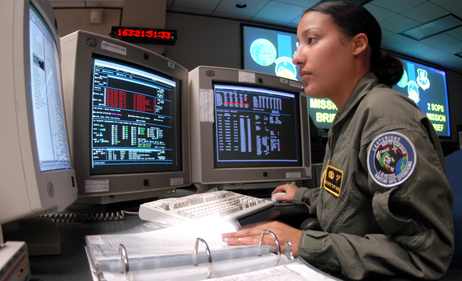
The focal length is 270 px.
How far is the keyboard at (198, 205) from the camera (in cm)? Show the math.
Endpoints: (138, 213), (271, 201)
Physical span ≈ 38.8 cm
Span in the image = sqrt((271 - 138)^2 + (213 - 201)^2) = 134 px
Depth = focal length * physical span / span in the image = 270 * 38.8 / 134 = 78.2 cm
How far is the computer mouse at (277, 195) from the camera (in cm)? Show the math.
Endpoints: (273, 201), (284, 192)
Physical span ≈ 5.8 cm
Span in the image = sqrt((284 - 273)^2 + (201 - 192)^2) = 14 px
Depth = focal length * physical span / span in the image = 270 * 5.8 / 14 = 111.9 cm
